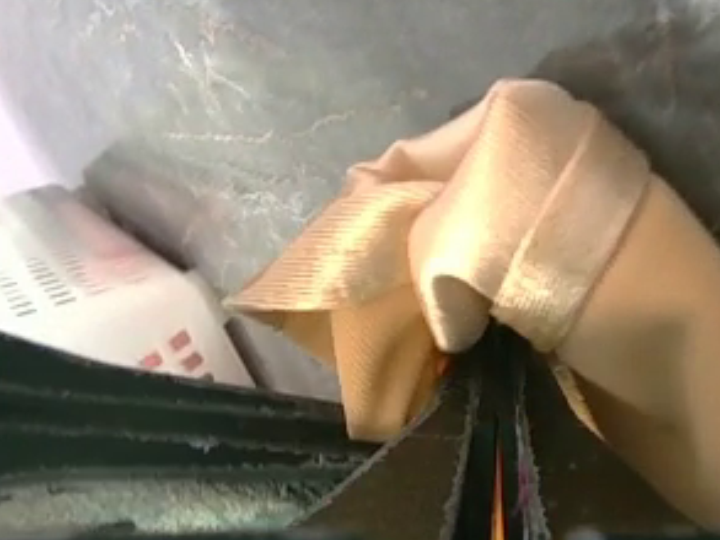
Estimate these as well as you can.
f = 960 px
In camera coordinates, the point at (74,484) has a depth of 11.7 cm.
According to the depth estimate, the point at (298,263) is 12.7 cm from the camera.
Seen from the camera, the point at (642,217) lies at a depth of 9.9 cm.
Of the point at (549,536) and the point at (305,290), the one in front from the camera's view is the point at (549,536).
